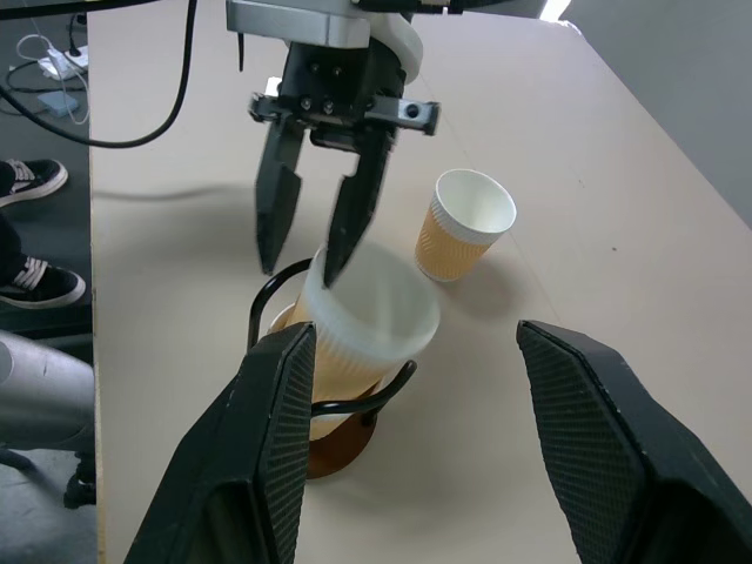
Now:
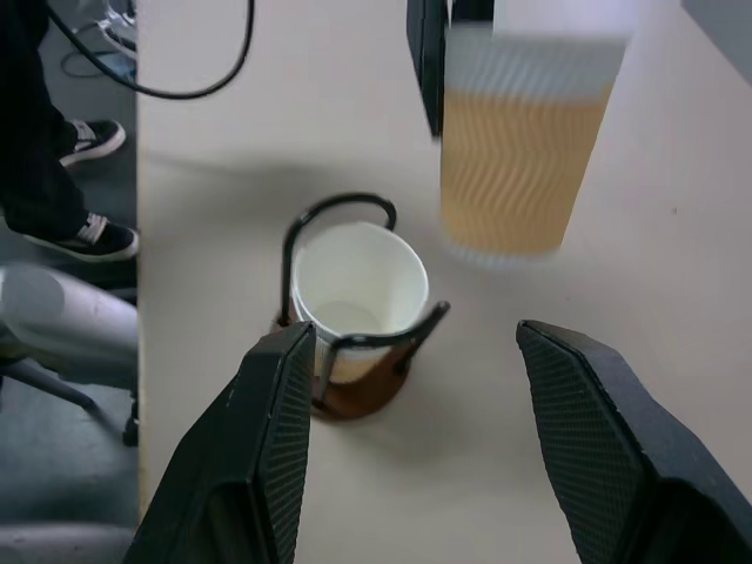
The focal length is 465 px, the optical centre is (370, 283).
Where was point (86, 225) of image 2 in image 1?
[24, 270]
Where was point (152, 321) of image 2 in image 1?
[115, 387]
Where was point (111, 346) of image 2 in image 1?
[61, 407]
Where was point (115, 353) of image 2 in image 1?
[66, 415]
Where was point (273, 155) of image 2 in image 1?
[234, 213]
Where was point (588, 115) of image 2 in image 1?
moved
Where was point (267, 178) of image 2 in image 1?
[228, 235]
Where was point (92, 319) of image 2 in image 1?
[41, 380]
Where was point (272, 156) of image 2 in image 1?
[232, 214]
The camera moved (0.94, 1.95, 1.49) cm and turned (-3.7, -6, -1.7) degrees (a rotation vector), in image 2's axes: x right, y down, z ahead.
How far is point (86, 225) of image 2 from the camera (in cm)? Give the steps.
Same point in image 1: (24, 270)
Lens distortion: small
With the camera's turn undone = (24, 270) rotated by (3.7, 6, 1.7) degrees = (94, 233)
Disparity in x = 94 - 86 = 8 px, too small to triangulate
Estimated depth: about 112.0 cm
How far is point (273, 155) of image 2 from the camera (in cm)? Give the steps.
Same point in image 1: (234, 213)
Lens distortion: small
With the camera's turn undone = (234, 213) rotated by (3.7, 6, 1.7) degrees = (287, 181)
Disparity in y = 181 - 155 = 26 px
Pixels from centre = 181 - 283 = -102 px
Depth = (focal length * move down - pixels from centre * move ahead) / disparity = (465 * 1.95 - (-102) * 1.49) / 26 = (906.75 - (-151.98)) / 26 = 1058.73 / 26 = 40.7 cm
